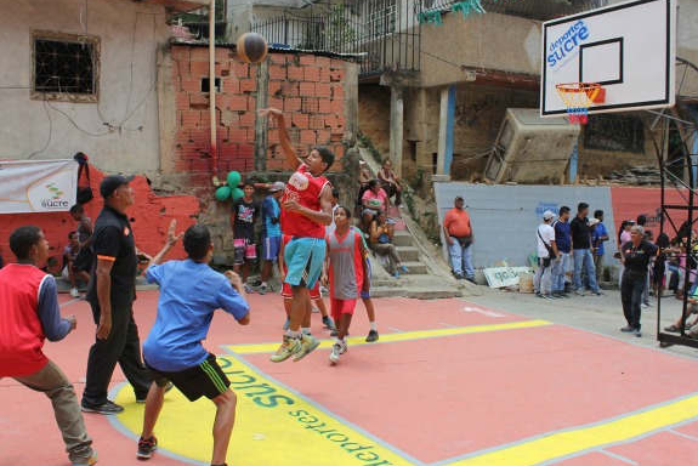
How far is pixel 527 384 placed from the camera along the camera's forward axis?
708 centimetres

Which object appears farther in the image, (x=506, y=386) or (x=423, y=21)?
(x=423, y=21)

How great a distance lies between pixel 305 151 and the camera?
13260mm

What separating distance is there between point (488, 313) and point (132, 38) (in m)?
7.89

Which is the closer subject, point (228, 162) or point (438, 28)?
point (228, 162)

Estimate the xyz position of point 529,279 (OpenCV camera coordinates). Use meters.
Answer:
(3.94, 1.02, 14.71)

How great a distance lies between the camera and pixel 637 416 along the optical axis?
6.23 meters

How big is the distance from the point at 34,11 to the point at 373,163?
28.0 ft

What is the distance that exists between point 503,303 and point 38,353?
32.5 feet

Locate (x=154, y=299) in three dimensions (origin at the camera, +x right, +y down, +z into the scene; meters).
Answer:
(-3.14, 1.07, 10.89)

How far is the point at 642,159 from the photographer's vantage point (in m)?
21.5

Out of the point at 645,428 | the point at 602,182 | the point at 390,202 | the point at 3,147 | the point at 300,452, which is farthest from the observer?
the point at 602,182

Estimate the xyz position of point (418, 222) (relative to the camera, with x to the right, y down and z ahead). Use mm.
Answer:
(1664, -248, 16217)

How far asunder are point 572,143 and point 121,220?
48.9 feet

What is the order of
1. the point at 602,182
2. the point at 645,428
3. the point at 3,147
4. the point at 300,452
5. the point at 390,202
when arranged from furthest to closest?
the point at 602,182, the point at 390,202, the point at 3,147, the point at 645,428, the point at 300,452

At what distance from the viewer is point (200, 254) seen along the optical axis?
4325 millimetres

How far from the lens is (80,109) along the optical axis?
1156cm

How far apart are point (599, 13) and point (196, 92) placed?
700 centimetres

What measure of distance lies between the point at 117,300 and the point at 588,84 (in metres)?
8.58

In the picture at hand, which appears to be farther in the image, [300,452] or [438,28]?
[438,28]

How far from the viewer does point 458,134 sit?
1817cm

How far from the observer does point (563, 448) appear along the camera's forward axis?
5.30 m

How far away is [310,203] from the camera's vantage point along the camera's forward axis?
21.4 feet
